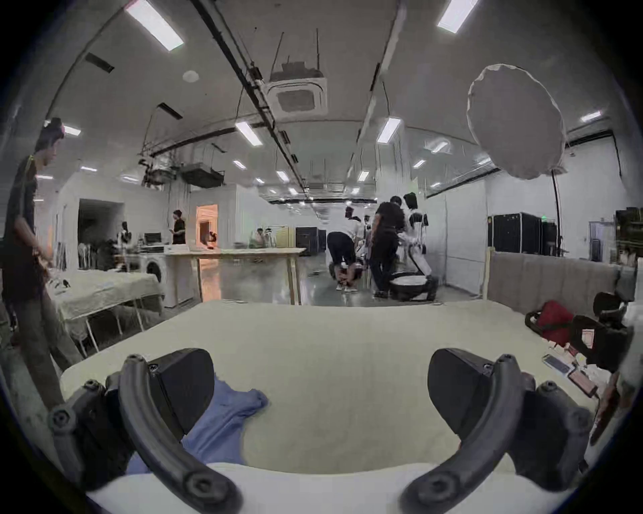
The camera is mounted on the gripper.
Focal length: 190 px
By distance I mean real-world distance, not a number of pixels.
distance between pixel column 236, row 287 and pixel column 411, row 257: 3.2 metres
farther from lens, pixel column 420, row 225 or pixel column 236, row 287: pixel column 236, row 287
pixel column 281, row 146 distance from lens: 5.0 metres
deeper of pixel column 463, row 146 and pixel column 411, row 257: pixel column 463, row 146
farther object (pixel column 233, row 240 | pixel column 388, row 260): pixel column 233, row 240
